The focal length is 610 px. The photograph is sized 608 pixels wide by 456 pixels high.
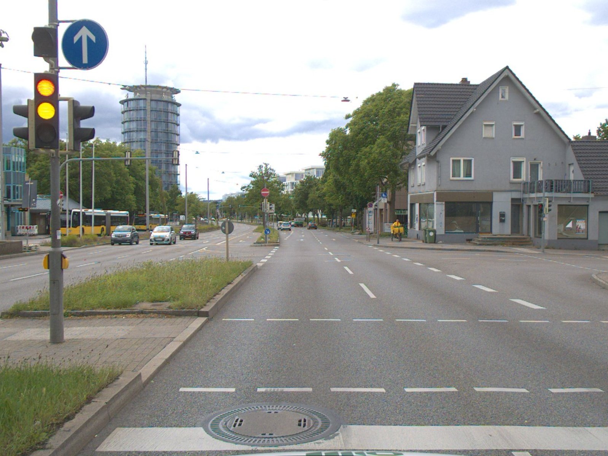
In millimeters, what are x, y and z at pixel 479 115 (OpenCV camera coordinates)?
(12520, -7666, 43401)

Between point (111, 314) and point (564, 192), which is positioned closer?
point (111, 314)

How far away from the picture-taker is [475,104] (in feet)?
141

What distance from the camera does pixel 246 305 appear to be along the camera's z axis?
1147cm

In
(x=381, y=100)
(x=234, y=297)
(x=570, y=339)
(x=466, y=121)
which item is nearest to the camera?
(x=570, y=339)

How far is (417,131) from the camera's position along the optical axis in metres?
50.6

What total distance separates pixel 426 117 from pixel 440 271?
28176 mm

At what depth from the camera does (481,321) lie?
9960 millimetres

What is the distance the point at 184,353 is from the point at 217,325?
1980 mm

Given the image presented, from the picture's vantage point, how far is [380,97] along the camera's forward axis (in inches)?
2452

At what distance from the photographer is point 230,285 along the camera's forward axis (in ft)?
44.4

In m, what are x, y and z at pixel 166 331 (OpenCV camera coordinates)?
(-1.89, 1.36, 8.49)

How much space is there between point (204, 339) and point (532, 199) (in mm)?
38246

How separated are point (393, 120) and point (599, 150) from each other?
2184 cm

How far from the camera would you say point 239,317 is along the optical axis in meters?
9.98

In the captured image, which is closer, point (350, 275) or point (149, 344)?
point (149, 344)

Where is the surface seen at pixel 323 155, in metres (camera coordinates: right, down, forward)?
(2.00, -7.21, 63.52)

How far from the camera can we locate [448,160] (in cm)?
4353

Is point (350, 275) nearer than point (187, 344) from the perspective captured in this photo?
No

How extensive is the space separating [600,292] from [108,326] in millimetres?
11368

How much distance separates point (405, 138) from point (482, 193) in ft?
66.5

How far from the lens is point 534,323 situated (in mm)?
9768

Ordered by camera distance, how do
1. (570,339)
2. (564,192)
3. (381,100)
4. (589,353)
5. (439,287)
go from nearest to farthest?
(589,353) → (570,339) → (439,287) → (564,192) → (381,100)
